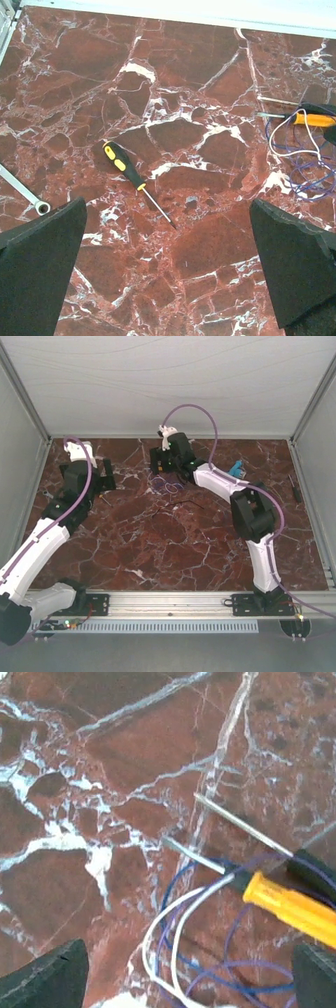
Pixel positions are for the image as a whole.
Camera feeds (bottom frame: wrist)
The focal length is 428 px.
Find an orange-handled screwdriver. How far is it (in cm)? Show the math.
Location: (303, 915)
Edge pixels: (259, 906), (272, 880)
Size in the image = sqrt((272 - 259)^2 + (906 - 880)^2) = 29 px
Real size ≈ 1.6 cm
Depth = focal length * real size / size in the image = 428 * 1.6 / 29 = 23.6 cm
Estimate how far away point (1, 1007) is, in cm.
8.5
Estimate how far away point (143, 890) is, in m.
0.265
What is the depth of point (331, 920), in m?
0.232
